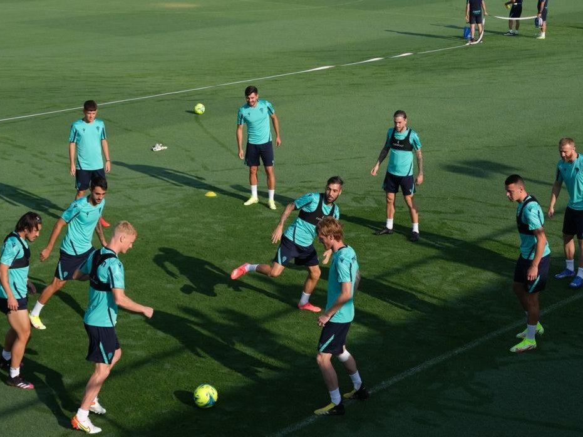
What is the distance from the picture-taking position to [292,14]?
140 ft

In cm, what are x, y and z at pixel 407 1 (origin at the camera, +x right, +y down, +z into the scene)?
(614, -1151, 4709)

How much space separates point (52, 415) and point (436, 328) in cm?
496

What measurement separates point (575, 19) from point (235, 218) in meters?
28.9

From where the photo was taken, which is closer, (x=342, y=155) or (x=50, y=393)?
(x=50, y=393)

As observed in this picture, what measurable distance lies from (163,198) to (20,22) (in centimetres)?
2739

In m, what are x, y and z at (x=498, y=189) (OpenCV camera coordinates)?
(4.06, -0.57, 17.40)

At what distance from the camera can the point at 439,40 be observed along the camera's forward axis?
35.1m

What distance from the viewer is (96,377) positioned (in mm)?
8857

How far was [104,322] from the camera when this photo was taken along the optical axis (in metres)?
8.90

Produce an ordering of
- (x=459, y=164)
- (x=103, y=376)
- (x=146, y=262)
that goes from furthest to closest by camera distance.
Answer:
1. (x=459, y=164)
2. (x=146, y=262)
3. (x=103, y=376)

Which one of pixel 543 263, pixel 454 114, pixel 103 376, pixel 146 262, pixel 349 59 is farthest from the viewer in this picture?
pixel 349 59

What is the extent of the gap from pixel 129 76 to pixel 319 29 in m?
12.0

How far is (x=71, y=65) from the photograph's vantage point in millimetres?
30679

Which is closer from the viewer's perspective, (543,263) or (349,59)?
(543,263)

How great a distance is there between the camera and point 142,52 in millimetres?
33248

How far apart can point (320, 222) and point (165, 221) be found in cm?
692

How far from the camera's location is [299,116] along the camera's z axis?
76.4ft

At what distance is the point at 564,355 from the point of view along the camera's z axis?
423 inches

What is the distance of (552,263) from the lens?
13.8 m

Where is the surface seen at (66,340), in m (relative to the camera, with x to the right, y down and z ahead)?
(-2.83, 1.54, 11.08)

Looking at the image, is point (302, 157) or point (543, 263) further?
point (302, 157)

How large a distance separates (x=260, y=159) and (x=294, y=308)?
248 inches
